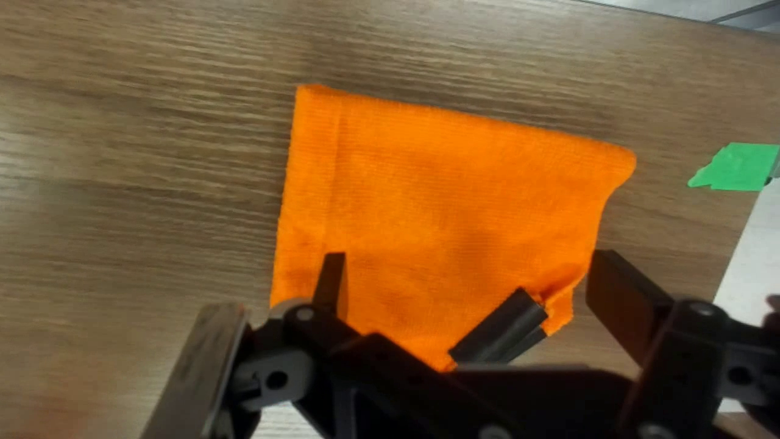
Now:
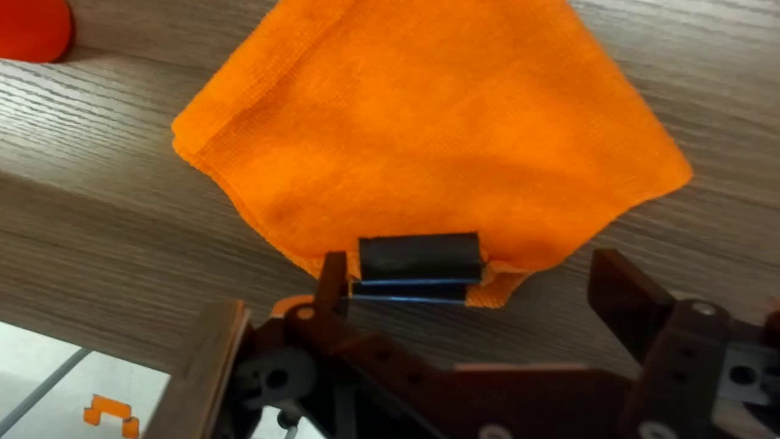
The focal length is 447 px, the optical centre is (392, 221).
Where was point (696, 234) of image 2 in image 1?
out of view
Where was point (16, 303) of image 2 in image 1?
out of view
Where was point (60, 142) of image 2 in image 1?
out of view
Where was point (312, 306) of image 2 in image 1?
on the gripper
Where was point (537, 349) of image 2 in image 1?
out of view
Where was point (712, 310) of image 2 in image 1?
on the gripper
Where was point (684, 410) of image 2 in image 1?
on the gripper
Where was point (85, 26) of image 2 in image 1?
out of view
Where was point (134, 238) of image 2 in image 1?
out of view
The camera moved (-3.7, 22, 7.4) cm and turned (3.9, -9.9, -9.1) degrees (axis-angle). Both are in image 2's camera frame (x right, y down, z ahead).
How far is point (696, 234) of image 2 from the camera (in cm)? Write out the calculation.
Same point in image 1: out of view, so can't triangulate
Estimated depth ~ 19.3 cm
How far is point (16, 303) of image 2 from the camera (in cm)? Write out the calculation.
Same point in image 1: out of view, so can't triangulate
Estimated depth ~ 25.3 cm
